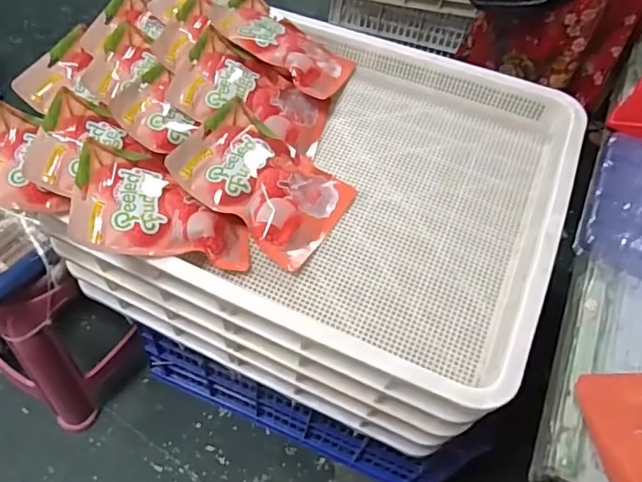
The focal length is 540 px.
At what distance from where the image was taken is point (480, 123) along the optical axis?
817mm

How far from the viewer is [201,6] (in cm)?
78.2

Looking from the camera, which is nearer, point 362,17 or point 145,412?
point 145,412

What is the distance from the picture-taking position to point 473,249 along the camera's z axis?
708 millimetres

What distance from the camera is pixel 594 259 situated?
29.32 inches

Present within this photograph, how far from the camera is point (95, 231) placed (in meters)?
0.58

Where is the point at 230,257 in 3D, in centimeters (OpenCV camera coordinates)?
(-11.4, 2.0, 65.1)

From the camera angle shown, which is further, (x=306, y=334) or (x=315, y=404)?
(x=315, y=404)

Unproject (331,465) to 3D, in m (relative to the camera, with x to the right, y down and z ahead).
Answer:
(0.018, 0.490, 1.179)

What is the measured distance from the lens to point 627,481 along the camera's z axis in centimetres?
57.7

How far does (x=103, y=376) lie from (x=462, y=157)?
86.0 cm

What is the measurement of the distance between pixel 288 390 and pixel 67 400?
579 millimetres

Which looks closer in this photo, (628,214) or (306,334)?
(306,334)

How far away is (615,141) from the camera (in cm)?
84.6

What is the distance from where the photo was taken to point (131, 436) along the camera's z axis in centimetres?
115.3

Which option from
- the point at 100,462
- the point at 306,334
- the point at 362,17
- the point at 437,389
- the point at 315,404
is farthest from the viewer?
the point at 362,17

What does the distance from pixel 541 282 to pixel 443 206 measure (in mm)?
167

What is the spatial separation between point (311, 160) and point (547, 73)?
58.2 centimetres

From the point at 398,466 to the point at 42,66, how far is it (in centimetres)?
97.6

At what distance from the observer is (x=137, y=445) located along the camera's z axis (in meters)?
1.15

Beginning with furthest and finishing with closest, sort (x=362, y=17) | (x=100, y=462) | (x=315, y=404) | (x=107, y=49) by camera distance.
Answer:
(x=362, y=17)
(x=100, y=462)
(x=315, y=404)
(x=107, y=49)

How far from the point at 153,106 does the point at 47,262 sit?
353 millimetres

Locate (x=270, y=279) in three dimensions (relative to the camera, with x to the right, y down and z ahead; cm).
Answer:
(-6.4, 4.7, 64.7)
